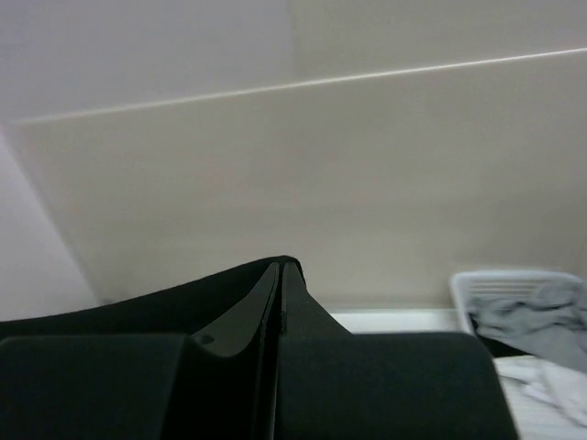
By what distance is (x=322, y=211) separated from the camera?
2.517 ft

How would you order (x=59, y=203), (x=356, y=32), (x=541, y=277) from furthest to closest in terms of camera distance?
1. (x=59, y=203)
2. (x=541, y=277)
3. (x=356, y=32)

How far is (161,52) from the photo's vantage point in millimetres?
628

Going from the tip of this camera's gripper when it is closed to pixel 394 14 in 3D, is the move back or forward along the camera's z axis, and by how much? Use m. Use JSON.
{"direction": "forward", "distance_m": 0.387}

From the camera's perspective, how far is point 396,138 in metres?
0.647

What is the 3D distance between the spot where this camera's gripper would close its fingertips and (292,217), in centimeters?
64.1

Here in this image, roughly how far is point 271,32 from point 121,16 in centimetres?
26.1

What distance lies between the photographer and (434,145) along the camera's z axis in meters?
0.643

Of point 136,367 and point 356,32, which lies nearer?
point 136,367

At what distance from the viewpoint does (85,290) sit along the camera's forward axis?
3.322 ft

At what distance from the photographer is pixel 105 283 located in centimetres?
104.8

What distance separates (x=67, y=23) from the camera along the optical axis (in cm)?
62.4

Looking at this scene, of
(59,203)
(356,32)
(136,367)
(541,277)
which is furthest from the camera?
(59,203)

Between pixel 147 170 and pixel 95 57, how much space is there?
23.2 cm

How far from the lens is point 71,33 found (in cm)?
63.3

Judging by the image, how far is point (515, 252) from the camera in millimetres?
754

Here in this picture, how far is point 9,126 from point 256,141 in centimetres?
54.9

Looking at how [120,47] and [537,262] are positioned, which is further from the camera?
[537,262]

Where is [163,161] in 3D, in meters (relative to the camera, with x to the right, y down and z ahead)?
(-0.276, -0.129, 0.757)

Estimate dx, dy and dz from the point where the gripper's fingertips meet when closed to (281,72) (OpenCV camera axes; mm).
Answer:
(-19, -277, 466)

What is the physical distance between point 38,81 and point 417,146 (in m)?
0.738

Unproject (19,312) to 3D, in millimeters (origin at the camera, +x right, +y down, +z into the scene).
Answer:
(-631, 204, 817)

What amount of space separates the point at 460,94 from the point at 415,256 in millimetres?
356

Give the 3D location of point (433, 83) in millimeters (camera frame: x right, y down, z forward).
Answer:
(225, -227, 583)

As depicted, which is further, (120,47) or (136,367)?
(120,47)

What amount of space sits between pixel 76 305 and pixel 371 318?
0.788 m

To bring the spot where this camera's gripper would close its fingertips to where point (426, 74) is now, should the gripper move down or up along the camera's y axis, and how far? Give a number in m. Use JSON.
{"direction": "up", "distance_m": 0.259}
